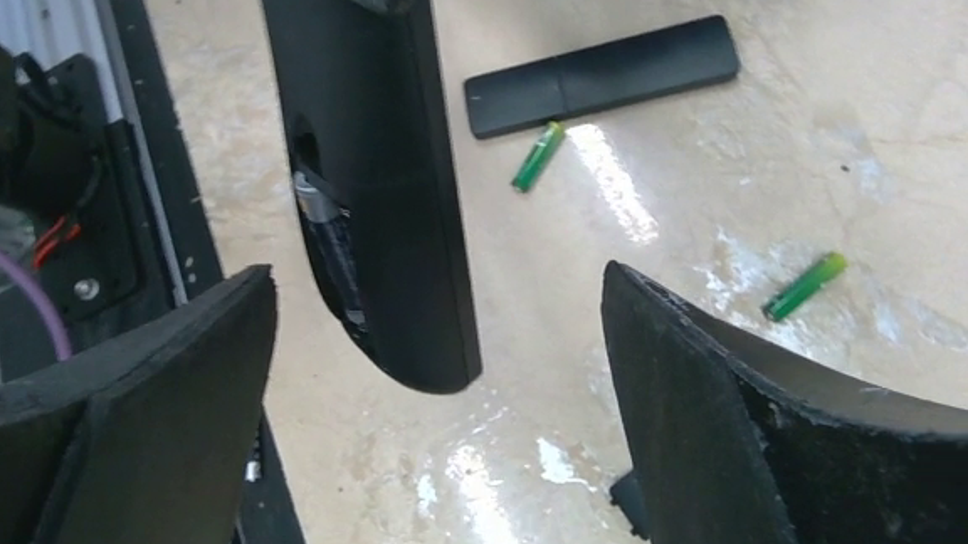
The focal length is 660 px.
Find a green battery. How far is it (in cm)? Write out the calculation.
Location: (831, 266)
Edge pixels: (766, 317), (843, 256)
Span in pixels = sqrt((843 - 766)^2 + (317 - 256)^2) = 98 px
Real span ≈ 4.6 cm
Distance = focal length * real span / span in pixels = 660 * 4.6 / 98 = 31.0 cm
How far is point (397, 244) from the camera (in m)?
0.127
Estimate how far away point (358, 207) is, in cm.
12.4
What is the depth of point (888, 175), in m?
0.323
